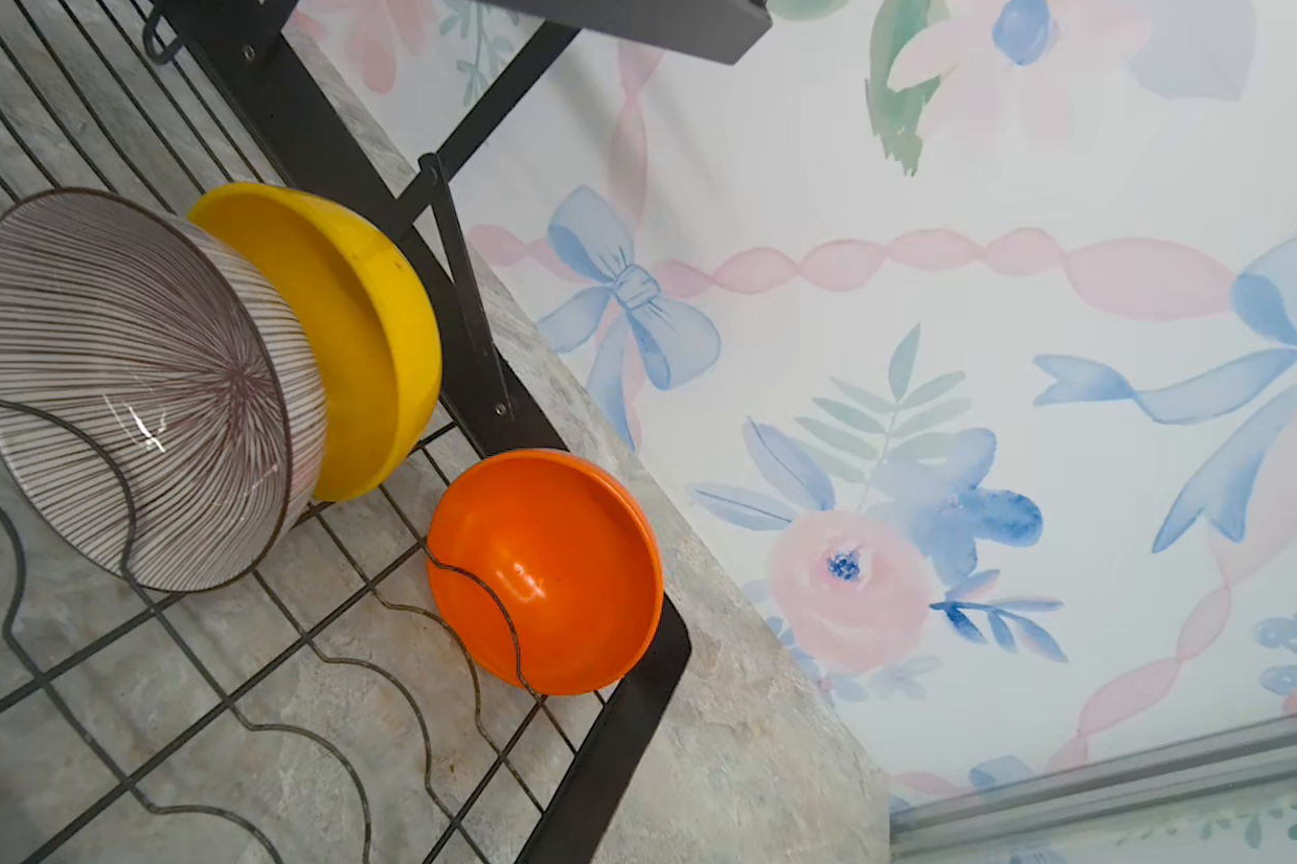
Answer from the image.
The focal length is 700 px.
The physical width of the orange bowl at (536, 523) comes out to 0.111m.
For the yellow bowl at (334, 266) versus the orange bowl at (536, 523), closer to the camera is the yellow bowl.
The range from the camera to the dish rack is 0.210m.
